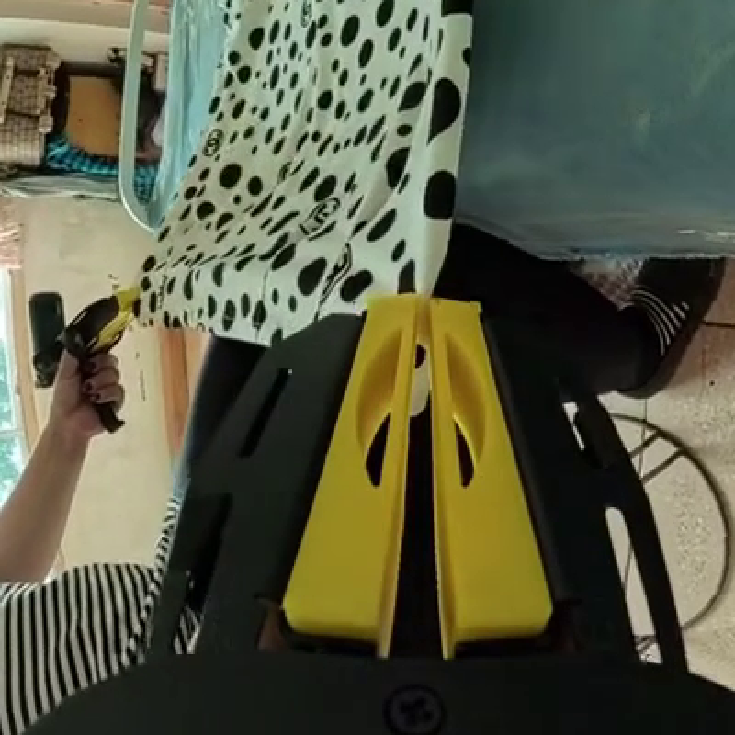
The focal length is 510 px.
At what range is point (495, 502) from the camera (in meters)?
0.075

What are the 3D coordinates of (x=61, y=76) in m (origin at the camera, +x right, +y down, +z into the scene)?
(-1.657, -1.473, 2.173)

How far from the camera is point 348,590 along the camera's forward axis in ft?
0.218

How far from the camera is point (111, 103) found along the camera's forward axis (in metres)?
2.393

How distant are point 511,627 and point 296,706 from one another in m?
0.029

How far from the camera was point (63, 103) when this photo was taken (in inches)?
87.59

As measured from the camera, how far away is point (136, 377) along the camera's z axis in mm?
3681

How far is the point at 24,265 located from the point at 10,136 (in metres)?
1.183

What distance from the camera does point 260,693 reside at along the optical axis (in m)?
0.051

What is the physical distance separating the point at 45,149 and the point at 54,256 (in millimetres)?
1053

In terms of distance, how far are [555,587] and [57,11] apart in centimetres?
280.1

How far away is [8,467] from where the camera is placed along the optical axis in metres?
3.468

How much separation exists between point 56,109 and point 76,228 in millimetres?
1078

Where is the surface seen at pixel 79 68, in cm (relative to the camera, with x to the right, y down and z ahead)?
(-162.9, -158.2, 228.7)

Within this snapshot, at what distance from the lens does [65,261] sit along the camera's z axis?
317.2 centimetres

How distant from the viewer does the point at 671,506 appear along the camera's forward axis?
2.593 ft

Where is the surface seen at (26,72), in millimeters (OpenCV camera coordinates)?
(-1751, -1407, 1989)

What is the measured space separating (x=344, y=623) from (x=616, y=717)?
35 mm
